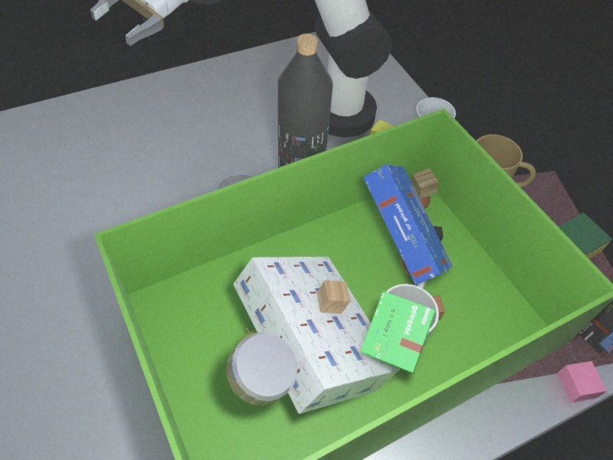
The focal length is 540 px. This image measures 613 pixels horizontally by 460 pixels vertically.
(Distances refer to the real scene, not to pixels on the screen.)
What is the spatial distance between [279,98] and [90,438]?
573 mm

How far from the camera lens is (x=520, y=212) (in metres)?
0.84

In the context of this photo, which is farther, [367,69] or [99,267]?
[367,69]

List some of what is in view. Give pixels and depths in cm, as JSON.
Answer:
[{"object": "box", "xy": [408, 222], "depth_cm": 78.8}, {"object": "bottle", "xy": [303, 104], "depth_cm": 83.6}, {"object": "block", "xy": [424, 183], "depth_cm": 94.4}, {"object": "can", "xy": [261, 369], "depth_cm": 66.0}]

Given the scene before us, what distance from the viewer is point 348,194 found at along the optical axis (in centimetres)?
97.4

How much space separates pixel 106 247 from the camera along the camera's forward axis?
0.77m

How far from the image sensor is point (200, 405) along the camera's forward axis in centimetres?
78.2

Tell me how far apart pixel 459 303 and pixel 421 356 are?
119 millimetres

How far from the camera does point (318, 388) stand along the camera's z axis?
67.0 centimetres

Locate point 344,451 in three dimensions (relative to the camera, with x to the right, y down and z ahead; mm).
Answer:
(44, 258, 631)

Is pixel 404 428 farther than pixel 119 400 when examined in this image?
No

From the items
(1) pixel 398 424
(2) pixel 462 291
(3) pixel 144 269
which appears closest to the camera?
(1) pixel 398 424

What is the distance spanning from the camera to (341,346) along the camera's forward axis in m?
0.74

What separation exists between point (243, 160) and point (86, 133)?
12.87 inches

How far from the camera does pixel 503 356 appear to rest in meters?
0.67

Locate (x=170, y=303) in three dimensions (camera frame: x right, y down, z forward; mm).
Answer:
(-220, 120, 875)

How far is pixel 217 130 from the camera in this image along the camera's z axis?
1114mm

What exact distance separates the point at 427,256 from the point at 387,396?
0.22 m
